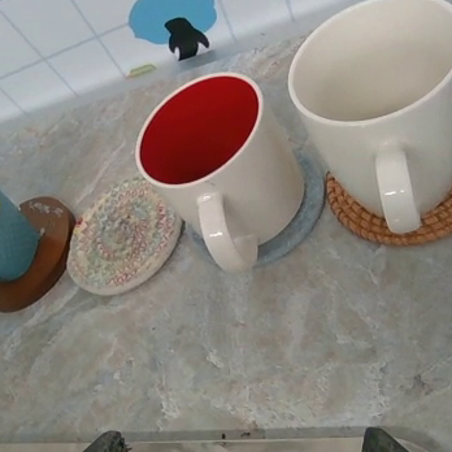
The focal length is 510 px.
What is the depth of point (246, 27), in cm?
49.1
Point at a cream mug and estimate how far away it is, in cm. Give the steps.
Pixel: (378, 79)
Endpoints: (351, 7), (446, 196)
Size in the image = √((446 − 351)² + (196 − 7)²) = 212 px
Real size ≈ 11.1 cm
Depth = focal length × real size ÷ size in the image = 510 × 11.1 ÷ 212 = 26.7 cm
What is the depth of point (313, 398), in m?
0.283
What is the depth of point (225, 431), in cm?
29.6
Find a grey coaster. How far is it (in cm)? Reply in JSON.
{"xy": [303, 222], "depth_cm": 33.3}
